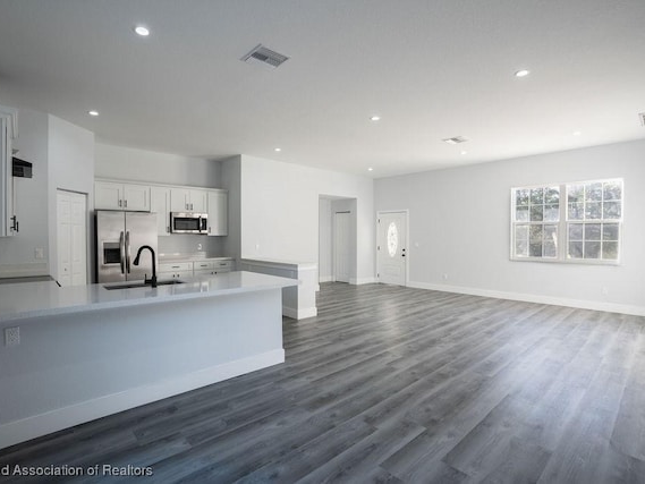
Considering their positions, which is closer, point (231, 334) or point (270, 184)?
point (231, 334)

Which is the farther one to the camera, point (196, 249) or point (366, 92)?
point (196, 249)

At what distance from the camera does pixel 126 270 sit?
529cm

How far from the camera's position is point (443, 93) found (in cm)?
383

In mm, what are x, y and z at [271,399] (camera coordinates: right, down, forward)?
(-424, 1299, 2774)

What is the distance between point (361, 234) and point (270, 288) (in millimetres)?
6478

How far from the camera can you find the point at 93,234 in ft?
17.1

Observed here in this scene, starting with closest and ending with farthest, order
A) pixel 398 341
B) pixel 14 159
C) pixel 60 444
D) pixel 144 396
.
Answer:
pixel 60 444
pixel 144 396
pixel 14 159
pixel 398 341

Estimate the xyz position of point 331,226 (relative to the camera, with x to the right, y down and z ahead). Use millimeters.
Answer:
(254, -471, 10151)

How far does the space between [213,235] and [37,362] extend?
484 cm

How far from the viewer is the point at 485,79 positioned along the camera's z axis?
3.51 meters

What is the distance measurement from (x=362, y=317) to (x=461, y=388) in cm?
251

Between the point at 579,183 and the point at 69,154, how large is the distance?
8.54m

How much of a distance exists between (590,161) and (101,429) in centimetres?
802

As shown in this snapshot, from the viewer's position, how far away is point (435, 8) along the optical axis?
238 cm

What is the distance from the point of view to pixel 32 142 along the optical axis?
4221mm

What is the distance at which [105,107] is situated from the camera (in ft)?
13.4

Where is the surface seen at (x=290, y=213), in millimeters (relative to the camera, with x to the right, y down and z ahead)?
(-727, -635, 7606)

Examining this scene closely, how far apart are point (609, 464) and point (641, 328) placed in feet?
13.8

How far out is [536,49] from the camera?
116 inches

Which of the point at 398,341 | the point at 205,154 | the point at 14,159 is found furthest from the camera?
the point at 205,154

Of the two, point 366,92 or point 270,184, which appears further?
point 270,184

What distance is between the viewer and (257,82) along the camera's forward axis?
11.5ft
